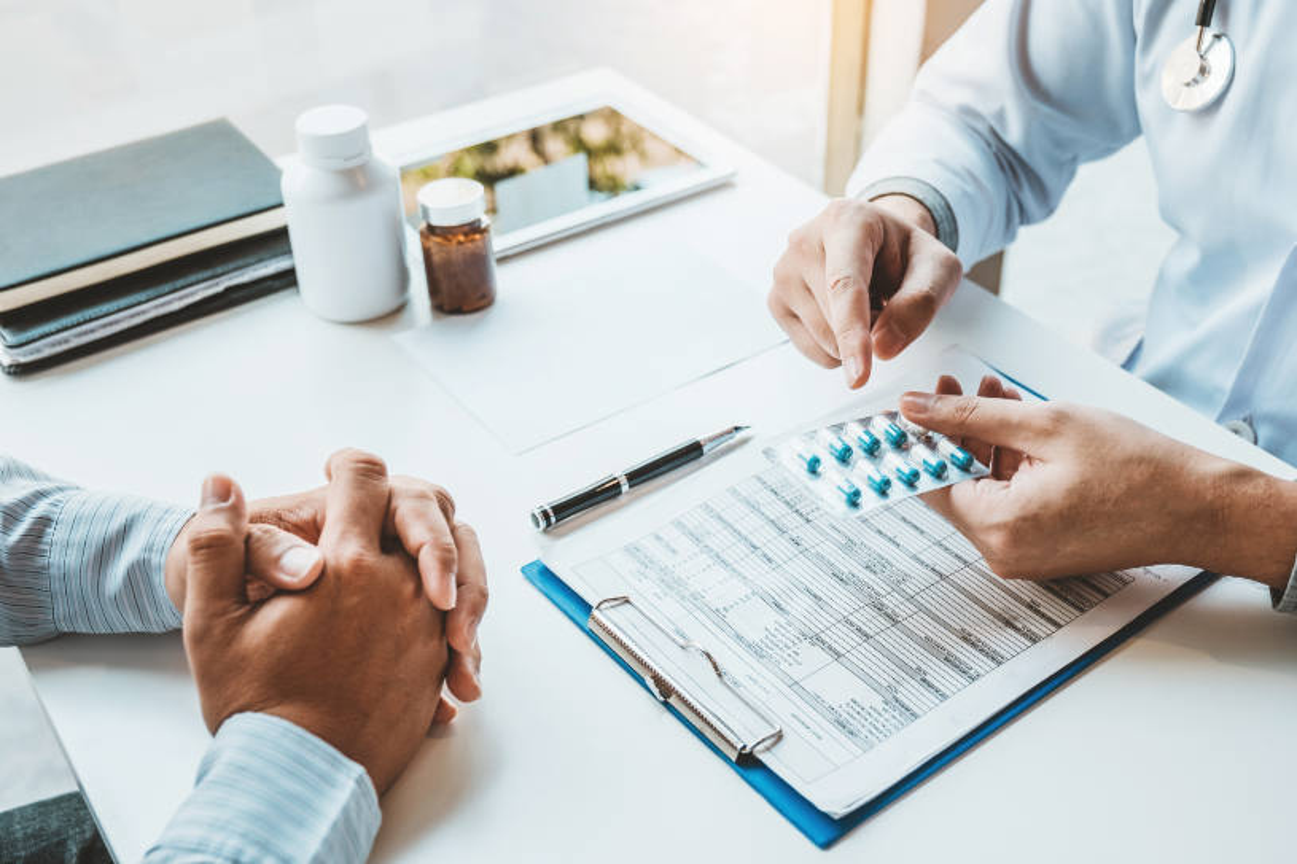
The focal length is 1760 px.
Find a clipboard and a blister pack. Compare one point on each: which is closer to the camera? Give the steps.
Clipboard: pixel (766, 775), depth ≈ 74.0 cm
Blister pack: pixel (872, 462), depth ≈ 83.1 cm
Depths: 74.0 < 83.1
Closer to the camera: clipboard
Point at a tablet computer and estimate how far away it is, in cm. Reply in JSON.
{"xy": [564, 171], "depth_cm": 113.1}
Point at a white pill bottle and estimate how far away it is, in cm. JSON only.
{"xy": [344, 218], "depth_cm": 95.1}
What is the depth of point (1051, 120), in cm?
106.9
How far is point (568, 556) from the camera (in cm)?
83.1
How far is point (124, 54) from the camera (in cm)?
130.9
